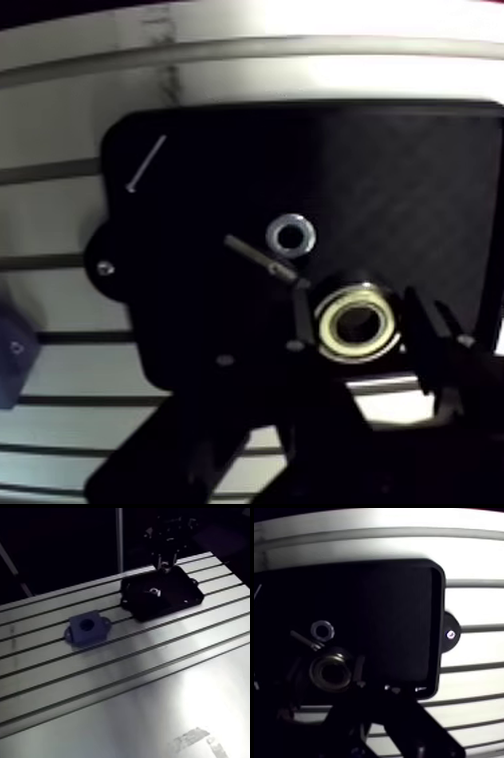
> Of the small nut at <292, 237> and the spot at pixel <399, 379>, is the latter farther from the camera?
Yes.
> I'd like the distance from the camera to the thin pin at <147, 161>.
23.3 centimetres.
> What's the z-distance of the spot at pixel <86, 463> from the camera?
33.5 centimetres.
> closer one? the short screw at <257, 257> / the spot at pixel <345, 280>
The spot at pixel <345, 280>.
> Estimate how far from the lens the black tray at <413, 188> is.
24.2 centimetres.
> The short screw at <257, 257> is how far from the bearing at <329, 322>?
7.2 centimetres.
